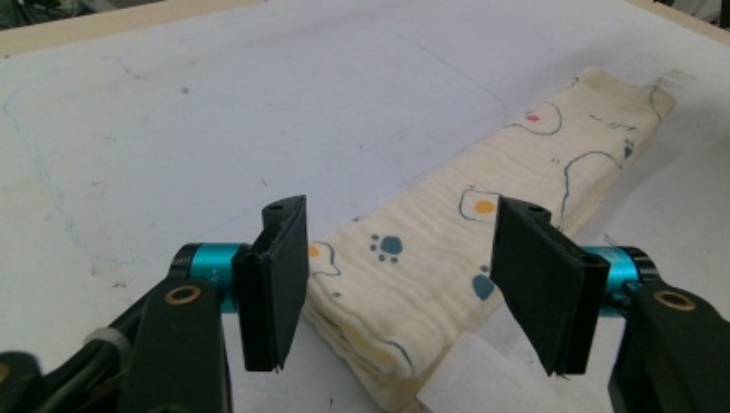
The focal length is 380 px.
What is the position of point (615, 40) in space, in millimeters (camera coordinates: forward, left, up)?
(402, -271, 180)

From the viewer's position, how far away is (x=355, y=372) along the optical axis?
0.148 m

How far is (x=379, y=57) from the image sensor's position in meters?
0.313

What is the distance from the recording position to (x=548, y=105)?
0.853 ft

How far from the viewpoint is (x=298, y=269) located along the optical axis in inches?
3.67

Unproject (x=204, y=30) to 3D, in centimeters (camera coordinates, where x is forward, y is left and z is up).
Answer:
(30.6, 13.3, 14.6)

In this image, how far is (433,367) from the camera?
5.30 inches

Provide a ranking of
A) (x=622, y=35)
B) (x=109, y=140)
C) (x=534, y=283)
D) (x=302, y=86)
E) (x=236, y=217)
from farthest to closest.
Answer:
(x=622, y=35) → (x=302, y=86) → (x=109, y=140) → (x=236, y=217) → (x=534, y=283)

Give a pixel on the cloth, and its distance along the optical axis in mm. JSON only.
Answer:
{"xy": [481, 224], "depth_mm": 177}

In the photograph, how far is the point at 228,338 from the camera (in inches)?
6.08

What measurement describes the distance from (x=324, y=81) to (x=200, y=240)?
0.511 ft

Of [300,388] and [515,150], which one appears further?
[515,150]

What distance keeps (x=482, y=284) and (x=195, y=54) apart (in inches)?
10.48

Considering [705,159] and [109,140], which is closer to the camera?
[109,140]

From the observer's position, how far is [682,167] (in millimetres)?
270

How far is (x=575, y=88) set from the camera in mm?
283

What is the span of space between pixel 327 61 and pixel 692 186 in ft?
0.924

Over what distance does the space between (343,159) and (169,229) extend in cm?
10.4
